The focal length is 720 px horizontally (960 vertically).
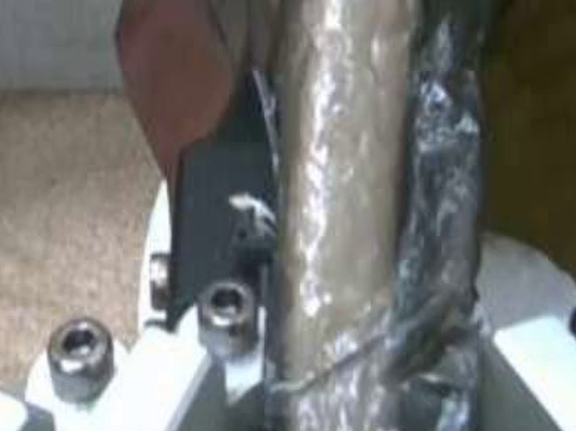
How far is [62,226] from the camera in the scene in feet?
1.599

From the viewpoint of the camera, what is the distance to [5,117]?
1.664 ft

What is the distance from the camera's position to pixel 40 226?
48.6cm

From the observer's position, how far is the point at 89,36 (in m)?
0.474

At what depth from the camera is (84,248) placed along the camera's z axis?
484 millimetres

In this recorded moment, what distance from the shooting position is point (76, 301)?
1.544 feet
